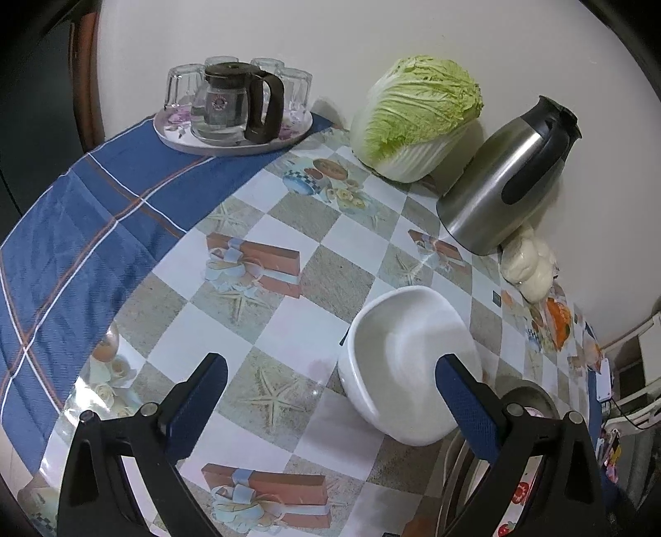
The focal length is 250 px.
The spot at (267,455) has a depth from the camera of 5.9 inches.
A string stretched from the spot at (260,273) to the spot at (175,244) would measure 3.5 inches.
The segment joining the spot at (398,224) and the spot at (346,111) has a length of 10.5 inches.
Between the spot at (346,111) and the spot at (260,273), the object deeper in the scene is the spot at (346,111).
The spot at (398,224) sits 12.5 inches from the camera.
